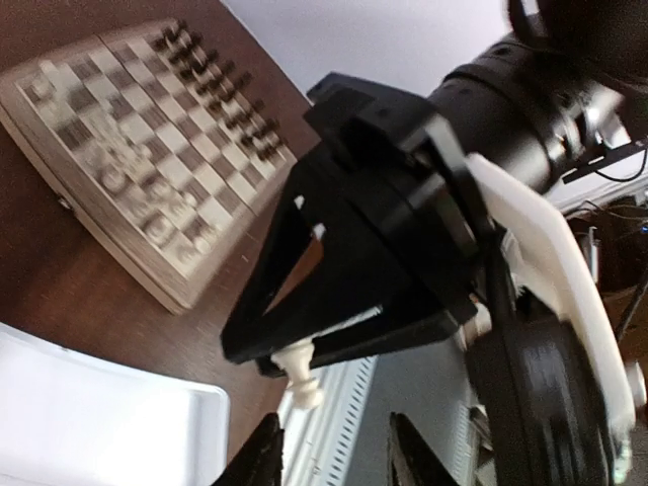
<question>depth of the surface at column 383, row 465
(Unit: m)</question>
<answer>I'd say 0.420 meters.</answer>
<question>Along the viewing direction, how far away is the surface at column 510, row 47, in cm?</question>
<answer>9.7 centimeters from the camera.</answer>
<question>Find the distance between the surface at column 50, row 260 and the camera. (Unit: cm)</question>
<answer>21.1 centimeters from the camera.</answer>
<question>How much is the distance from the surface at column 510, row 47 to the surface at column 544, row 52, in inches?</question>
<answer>Looks like 0.5 inches.</answer>
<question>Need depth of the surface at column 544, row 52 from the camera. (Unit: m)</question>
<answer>0.088 meters.</answer>
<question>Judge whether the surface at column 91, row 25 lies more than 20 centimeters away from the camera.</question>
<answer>yes</answer>
